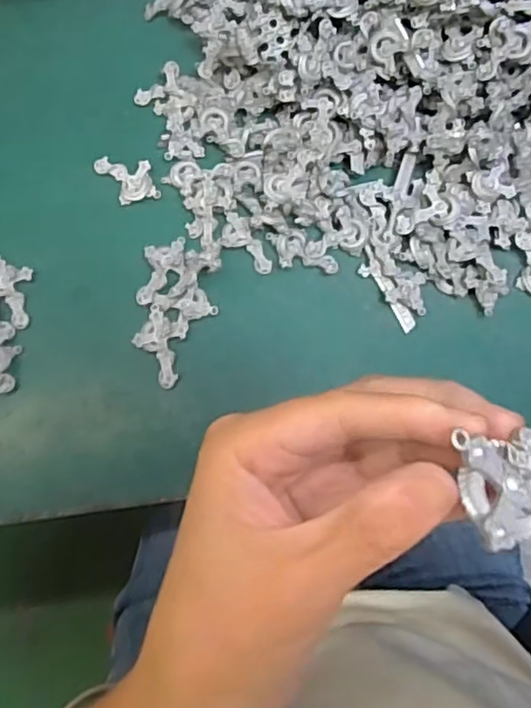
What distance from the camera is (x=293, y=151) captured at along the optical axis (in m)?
0.425

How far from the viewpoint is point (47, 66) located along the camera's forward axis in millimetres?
456

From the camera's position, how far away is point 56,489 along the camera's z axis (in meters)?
0.406

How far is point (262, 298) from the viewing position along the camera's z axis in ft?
1.411

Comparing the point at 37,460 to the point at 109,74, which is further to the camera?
the point at 109,74

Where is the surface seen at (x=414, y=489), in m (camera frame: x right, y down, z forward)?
(0.039, 0.033, 0.181)

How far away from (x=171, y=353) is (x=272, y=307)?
2.83 inches

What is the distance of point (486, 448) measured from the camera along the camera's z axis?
0.180 meters

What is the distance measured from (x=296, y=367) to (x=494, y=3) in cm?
26.9

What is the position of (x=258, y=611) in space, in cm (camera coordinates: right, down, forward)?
(-0.2, 6.6, 19.4)

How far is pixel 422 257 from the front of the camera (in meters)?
0.432

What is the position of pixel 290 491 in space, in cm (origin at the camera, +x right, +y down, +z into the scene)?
(0.8, 4.2, 22.5)

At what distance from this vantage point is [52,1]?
0.469 metres

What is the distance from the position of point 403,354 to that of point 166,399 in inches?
6.12

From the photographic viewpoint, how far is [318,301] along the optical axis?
1.415 feet

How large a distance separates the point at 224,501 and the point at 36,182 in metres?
0.324

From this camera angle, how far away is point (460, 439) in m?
0.180

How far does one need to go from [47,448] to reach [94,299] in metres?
0.095

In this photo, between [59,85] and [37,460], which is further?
[59,85]

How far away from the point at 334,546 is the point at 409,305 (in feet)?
0.873
